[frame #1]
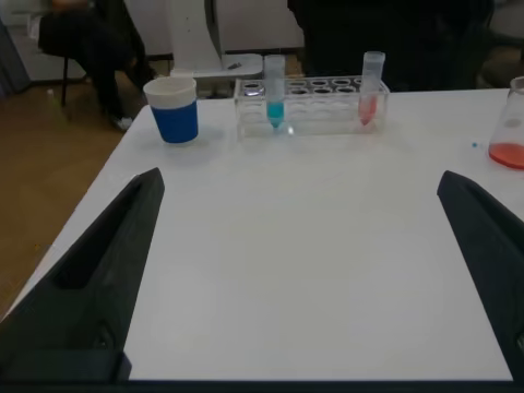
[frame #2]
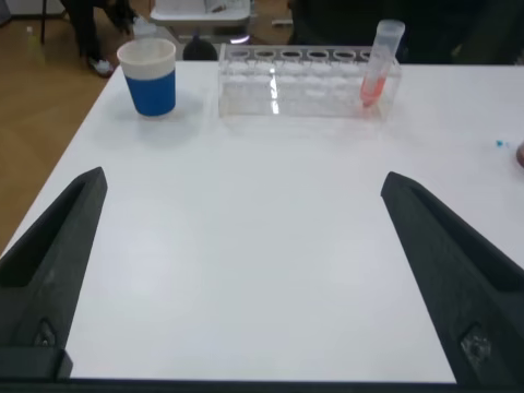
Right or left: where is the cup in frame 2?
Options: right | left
left
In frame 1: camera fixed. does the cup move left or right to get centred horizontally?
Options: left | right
right
